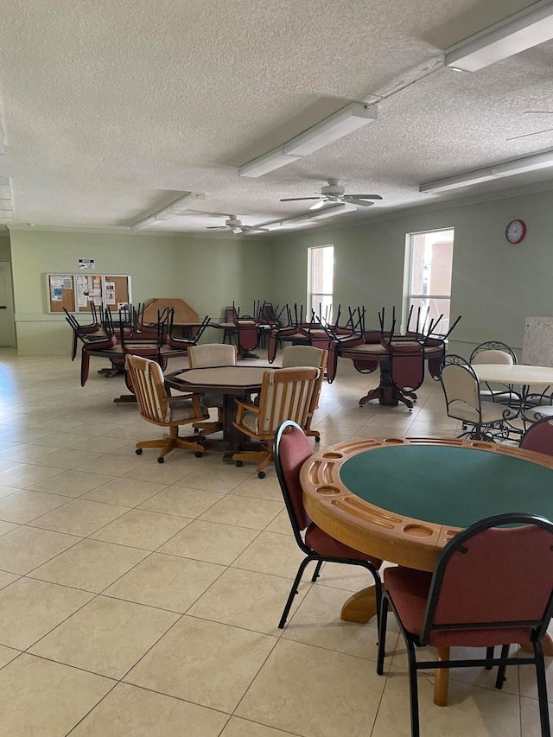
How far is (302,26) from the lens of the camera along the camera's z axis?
254cm

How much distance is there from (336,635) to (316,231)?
9834 millimetres

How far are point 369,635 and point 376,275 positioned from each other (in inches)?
312

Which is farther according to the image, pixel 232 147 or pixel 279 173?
pixel 279 173

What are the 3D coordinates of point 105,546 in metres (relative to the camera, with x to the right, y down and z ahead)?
(-0.93, 0.97, 2.79)

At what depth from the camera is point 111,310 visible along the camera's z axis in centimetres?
1152

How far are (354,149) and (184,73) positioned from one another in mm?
2271

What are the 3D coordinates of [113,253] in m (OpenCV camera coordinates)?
(-3.62, -2.55, 11.34)

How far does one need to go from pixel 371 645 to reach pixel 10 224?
10.9m

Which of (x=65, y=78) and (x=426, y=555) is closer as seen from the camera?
(x=426, y=555)

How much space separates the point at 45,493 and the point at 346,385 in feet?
16.7

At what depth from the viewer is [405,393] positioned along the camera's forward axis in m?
6.24

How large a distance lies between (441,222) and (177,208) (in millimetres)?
4076

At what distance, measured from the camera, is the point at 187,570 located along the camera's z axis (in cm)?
256

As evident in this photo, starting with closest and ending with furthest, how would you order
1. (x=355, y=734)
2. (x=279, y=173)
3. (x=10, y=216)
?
(x=355, y=734), (x=279, y=173), (x=10, y=216)

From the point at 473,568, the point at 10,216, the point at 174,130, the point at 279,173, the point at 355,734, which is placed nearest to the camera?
the point at 473,568

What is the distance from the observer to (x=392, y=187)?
6734 mm

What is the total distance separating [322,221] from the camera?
1002 cm

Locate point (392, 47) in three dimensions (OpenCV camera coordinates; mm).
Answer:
(634, -1748, 2783)

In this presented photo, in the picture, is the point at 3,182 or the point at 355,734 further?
the point at 3,182

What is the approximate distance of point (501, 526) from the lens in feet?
5.05

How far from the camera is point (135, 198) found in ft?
24.9

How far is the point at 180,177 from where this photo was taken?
6.13 m
